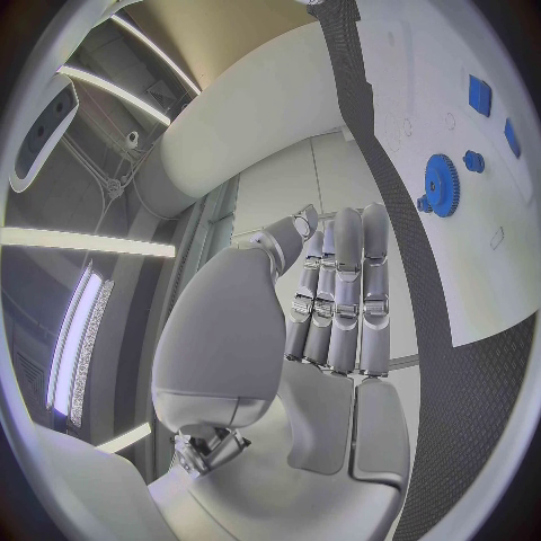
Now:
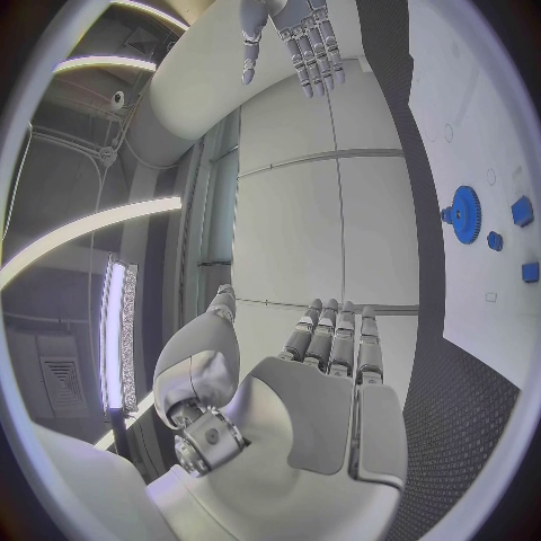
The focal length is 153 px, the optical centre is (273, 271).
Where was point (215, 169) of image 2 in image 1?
[212, 230]
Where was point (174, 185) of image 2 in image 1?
[171, 237]
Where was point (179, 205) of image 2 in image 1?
[174, 254]
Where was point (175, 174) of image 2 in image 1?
[174, 227]
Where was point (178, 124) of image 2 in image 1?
[183, 179]
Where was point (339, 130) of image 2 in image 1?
[326, 195]
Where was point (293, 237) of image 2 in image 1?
[281, 297]
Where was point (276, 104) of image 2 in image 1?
[271, 173]
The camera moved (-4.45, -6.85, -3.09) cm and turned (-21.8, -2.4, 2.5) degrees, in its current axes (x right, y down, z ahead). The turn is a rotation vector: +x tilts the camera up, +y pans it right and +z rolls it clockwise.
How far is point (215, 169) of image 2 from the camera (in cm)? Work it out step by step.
Match in image 1: (212, 230)
Lens distortion: too large to triangulate
Depth by eye ≈ 176.4 cm
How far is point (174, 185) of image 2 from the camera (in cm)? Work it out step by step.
Match in image 1: (171, 237)
Lens distortion: too large to triangulate
Depth by eye ≈ 157.5 cm
